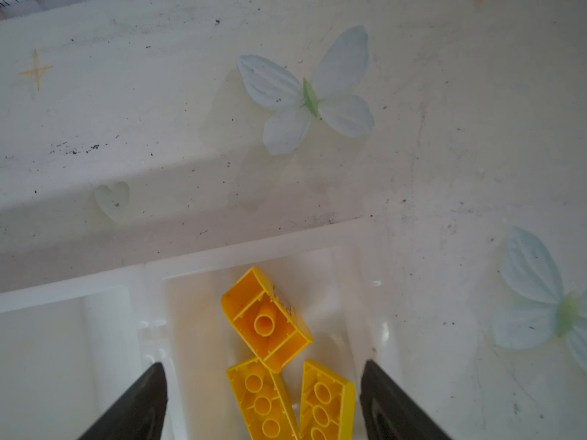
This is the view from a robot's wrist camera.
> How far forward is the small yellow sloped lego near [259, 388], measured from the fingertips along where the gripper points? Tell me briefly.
It's 49 mm.
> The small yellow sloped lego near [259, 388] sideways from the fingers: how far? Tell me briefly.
Maybe 4 mm to the left.
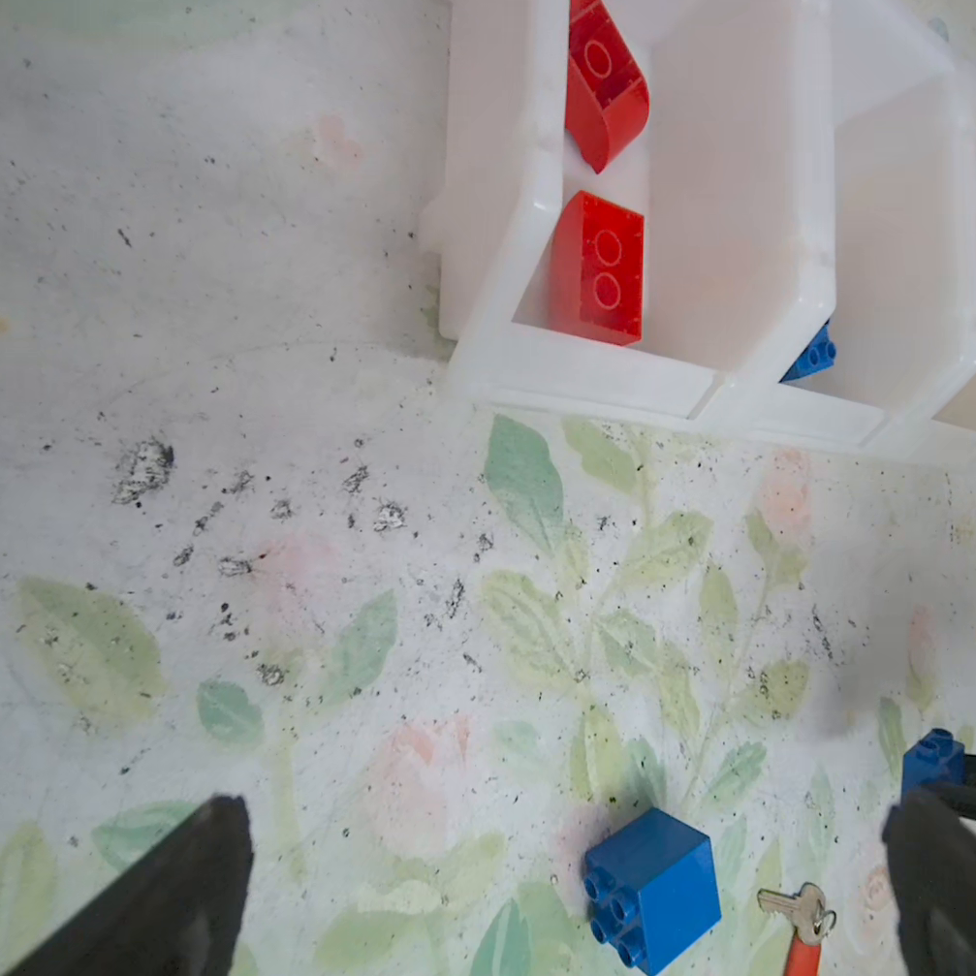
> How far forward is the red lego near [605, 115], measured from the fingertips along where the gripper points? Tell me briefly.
It's 218 mm.
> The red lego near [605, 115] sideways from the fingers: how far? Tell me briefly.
Maybe 12 mm to the right.
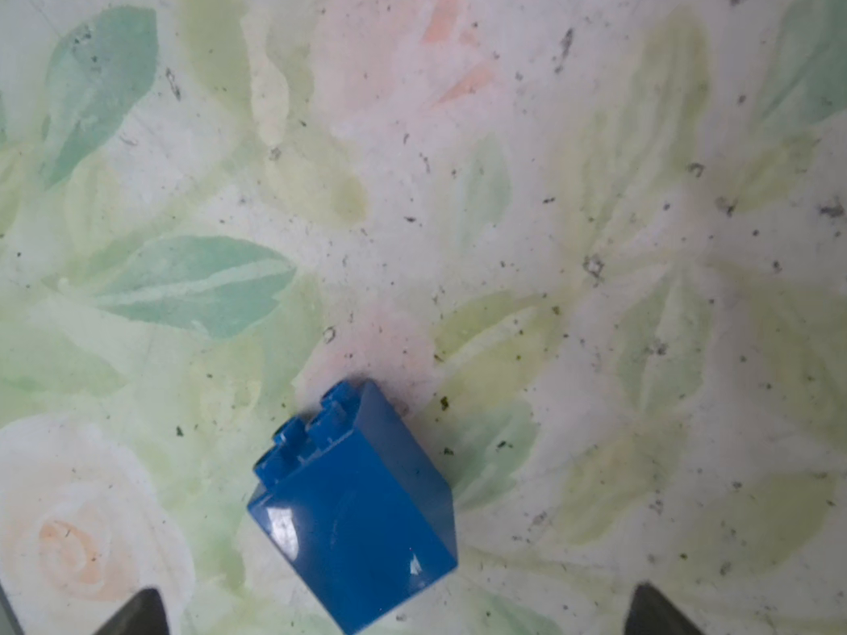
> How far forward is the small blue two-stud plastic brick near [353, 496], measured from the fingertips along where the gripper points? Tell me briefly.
It's 25 mm.
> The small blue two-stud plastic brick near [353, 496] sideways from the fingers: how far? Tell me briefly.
Maybe 10 mm to the left.
